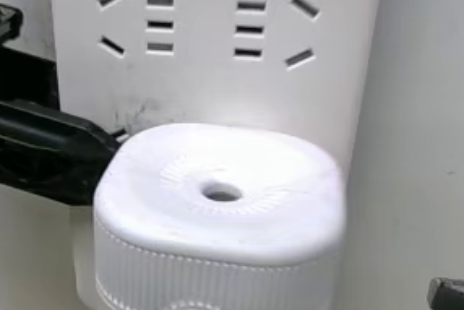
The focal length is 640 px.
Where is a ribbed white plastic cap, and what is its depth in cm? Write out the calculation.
Pixel: (219, 219)
Opposite edges: (94, 241), (334, 271)
Apparent span = √((334 − 94)² + (271 − 241)²) = 242 px
True span ≈ 5.0 cm
Depth = focal length × true span / apparent span = 640 × 5.0 / 242 = 13.2 cm
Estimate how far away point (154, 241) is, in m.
0.123
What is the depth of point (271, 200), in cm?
13.6
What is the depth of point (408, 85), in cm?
18.7
